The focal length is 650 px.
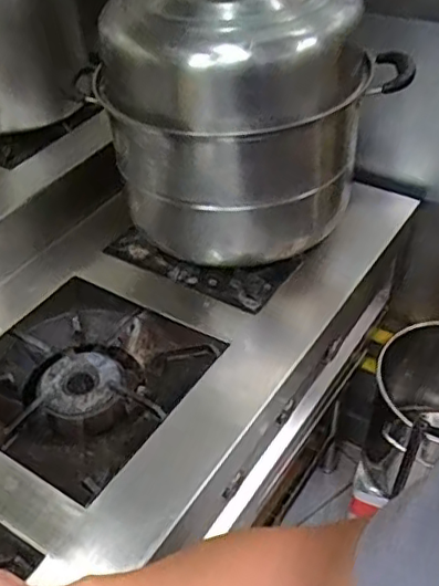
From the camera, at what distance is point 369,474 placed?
1287 millimetres

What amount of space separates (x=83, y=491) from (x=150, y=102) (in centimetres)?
50.4

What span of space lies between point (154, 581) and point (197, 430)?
2.114ft

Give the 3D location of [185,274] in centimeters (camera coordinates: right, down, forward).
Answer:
(-5.5, -2.9, 102.6)

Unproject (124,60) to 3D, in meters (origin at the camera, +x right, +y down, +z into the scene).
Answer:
(-0.122, -0.297, 0.830)

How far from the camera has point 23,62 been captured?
3.586ft

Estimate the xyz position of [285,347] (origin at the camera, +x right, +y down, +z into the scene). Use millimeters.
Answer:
(118, 98, 1175)

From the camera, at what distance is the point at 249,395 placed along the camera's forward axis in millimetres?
1100

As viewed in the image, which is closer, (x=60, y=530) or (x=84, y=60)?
(x=60, y=530)

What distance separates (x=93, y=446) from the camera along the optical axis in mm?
789

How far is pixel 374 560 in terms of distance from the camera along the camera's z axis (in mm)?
308

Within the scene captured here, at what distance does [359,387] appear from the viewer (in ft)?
4.886

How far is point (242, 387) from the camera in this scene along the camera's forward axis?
109.6cm

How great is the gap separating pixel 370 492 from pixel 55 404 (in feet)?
2.264

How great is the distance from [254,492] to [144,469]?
295 mm

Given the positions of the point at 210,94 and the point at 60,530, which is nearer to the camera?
the point at 60,530

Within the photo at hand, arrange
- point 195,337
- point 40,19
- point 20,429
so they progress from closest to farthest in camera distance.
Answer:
point 20,429 < point 195,337 < point 40,19

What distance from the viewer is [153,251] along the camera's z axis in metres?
1.039

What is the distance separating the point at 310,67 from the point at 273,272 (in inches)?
12.42

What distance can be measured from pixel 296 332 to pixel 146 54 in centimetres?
56.9

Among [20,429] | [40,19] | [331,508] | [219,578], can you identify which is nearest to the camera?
[219,578]

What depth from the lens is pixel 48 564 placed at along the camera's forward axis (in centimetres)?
69.4

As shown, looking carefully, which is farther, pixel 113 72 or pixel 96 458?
pixel 113 72
